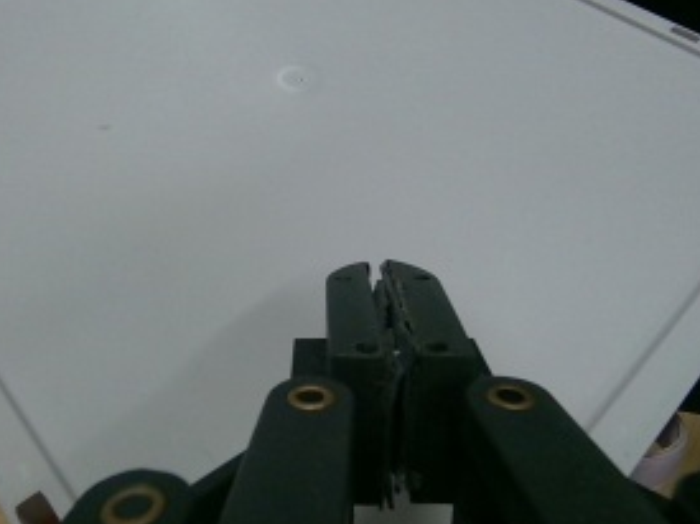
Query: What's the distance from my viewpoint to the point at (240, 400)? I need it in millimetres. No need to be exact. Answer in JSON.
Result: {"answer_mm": 104}
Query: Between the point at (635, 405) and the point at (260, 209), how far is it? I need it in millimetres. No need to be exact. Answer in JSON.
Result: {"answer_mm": 91}
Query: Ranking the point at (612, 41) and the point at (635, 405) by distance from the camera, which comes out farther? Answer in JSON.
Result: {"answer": "point at (612, 41)"}
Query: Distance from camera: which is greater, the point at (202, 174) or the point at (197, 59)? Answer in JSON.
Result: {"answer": "point at (197, 59)"}
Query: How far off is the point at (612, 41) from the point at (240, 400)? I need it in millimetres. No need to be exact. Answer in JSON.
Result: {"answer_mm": 175}
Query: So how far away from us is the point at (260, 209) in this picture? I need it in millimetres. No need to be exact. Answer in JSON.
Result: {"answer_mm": 135}
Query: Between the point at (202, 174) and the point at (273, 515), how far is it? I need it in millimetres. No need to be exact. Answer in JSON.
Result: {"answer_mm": 106}
